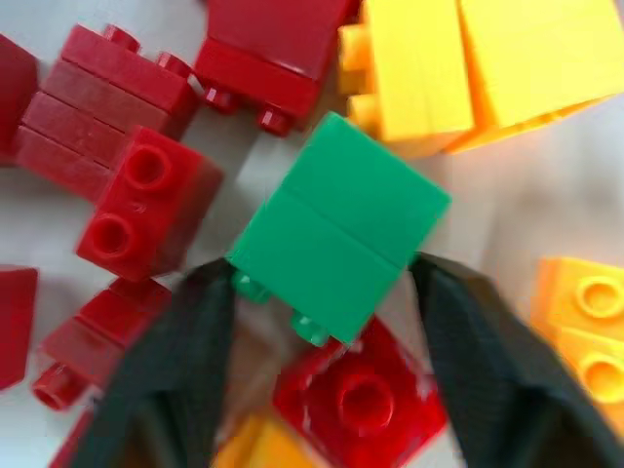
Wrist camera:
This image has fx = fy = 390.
Estimate how far from the lens point (x=592, y=18) is.
A: 82 mm
B: 53 mm
A
When you look at this photo, can you tell me which of the two, point (x=264, y=290) or point (x=572, y=242), is positioned farther away from the camera that took it?
A: point (x=572, y=242)
B: point (x=264, y=290)
A
how far between point (x=618, y=182) and point (x=264, y=290)
A: 205 mm
B: 106 mm
B
i need the depth for point (x=398, y=435)
A: 59 mm
B: 93 mm
B
